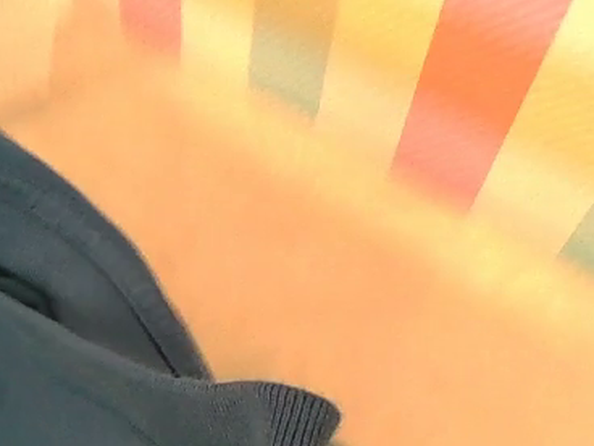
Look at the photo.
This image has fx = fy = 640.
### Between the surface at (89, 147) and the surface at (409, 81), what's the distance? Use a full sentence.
The distance from the surface at (89, 147) to the surface at (409, 81) is 30 centimetres.

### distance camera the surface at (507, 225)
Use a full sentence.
Looking through the camera, the surface at (507, 225) is about 59 centimetres away.

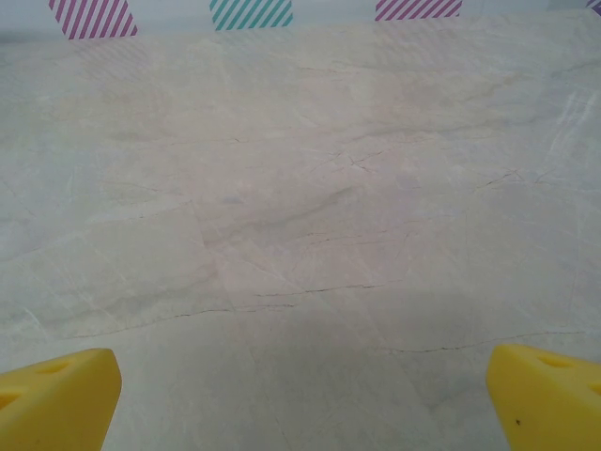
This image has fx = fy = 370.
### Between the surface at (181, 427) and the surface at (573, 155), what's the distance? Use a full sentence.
The distance from the surface at (181, 427) to the surface at (573, 155) is 27 centimetres.

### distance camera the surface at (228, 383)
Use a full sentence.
Looking through the camera, the surface at (228, 383) is about 16 centimetres away.

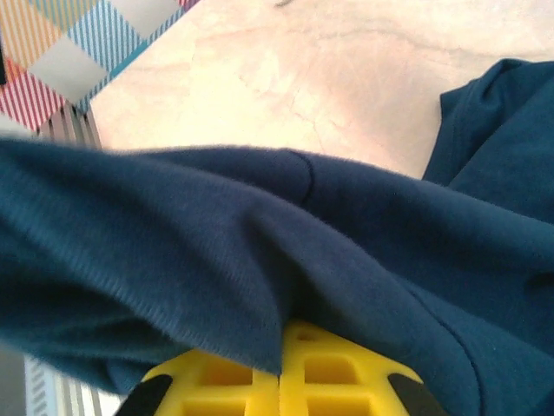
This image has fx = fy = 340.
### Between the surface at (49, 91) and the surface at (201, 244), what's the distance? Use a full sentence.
The distance from the surface at (49, 91) to the surface at (201, 244) is 67 centimetres.

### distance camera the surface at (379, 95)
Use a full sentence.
Looking through the camera, the surface at (379, 95) is about 31 centimetres away.

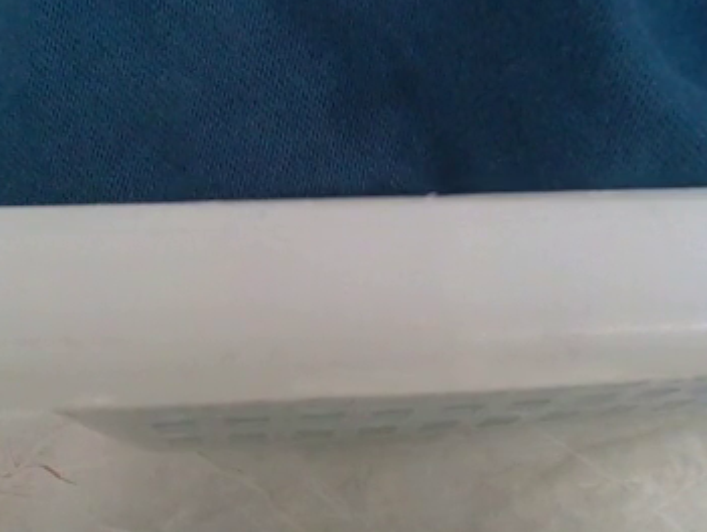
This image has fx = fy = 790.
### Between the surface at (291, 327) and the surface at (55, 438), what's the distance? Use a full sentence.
The distance from the surface at (291, 327) to the surface at (55, 438) is 9 centimetres.

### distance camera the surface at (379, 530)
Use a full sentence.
Looking through the camera, the surface at (379, 530) is about 14 centimetres away.

